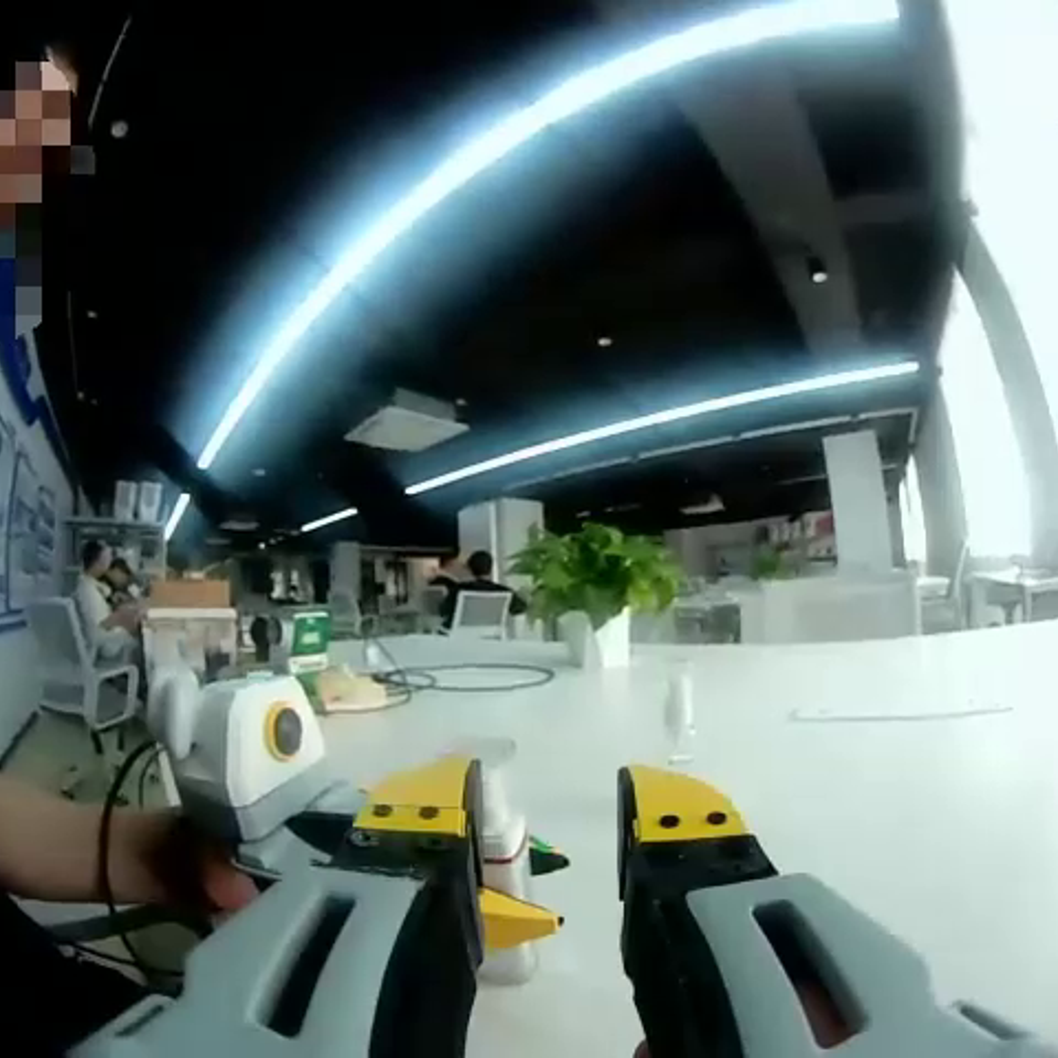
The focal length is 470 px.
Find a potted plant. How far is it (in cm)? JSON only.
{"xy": [594, 574], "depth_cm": 93.7}
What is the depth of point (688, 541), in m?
5.352
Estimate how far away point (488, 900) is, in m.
0.131
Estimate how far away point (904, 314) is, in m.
2.414
